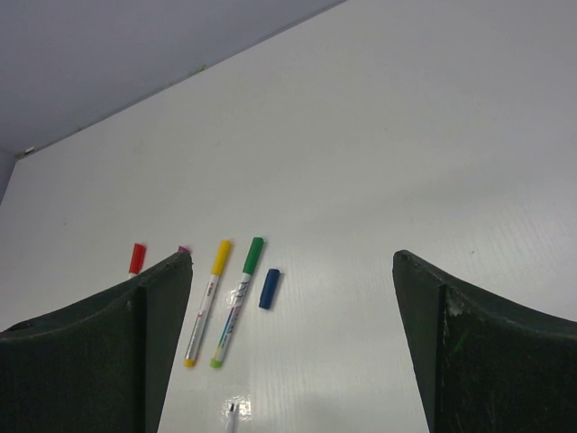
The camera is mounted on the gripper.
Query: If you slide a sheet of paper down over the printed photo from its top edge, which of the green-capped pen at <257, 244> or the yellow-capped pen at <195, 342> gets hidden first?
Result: the green-capped pen
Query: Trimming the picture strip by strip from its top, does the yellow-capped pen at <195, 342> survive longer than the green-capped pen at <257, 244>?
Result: yes
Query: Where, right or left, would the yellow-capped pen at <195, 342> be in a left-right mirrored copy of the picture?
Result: right
